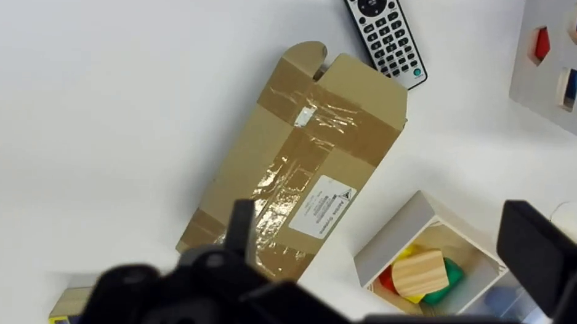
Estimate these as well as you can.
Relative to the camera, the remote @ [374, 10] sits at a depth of 46.4 cm.
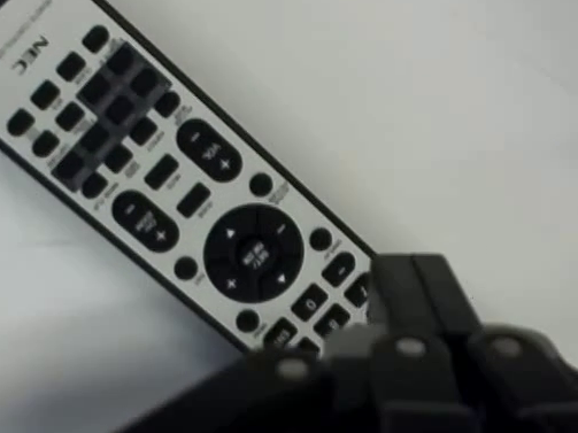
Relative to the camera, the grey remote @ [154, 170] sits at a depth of 23.7 cm.
